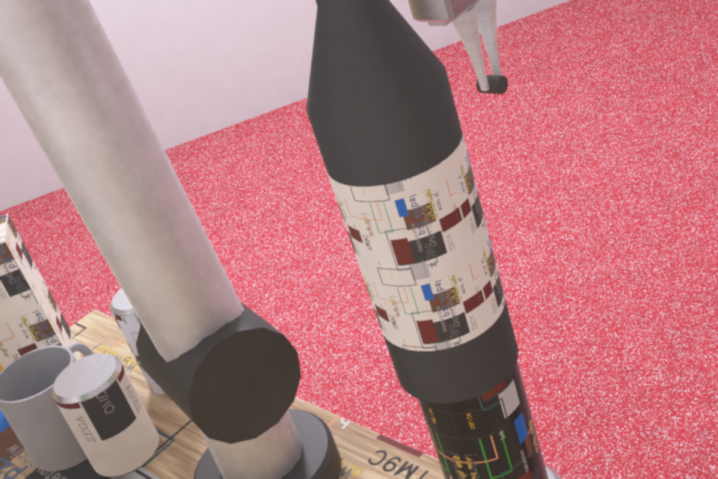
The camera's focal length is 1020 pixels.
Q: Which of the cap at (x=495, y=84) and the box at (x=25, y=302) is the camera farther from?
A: the box
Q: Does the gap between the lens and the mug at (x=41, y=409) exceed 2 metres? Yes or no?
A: no
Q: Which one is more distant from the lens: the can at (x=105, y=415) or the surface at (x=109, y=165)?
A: the can at (x=105, y=415)
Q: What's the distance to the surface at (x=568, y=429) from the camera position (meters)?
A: 2.080 metres
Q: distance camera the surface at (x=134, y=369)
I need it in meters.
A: 1.210 metres
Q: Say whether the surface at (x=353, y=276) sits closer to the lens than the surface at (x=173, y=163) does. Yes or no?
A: yes
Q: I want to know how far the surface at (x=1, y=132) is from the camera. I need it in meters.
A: 3.732 metres
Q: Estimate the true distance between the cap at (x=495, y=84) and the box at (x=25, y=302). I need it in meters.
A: 0.581 metres
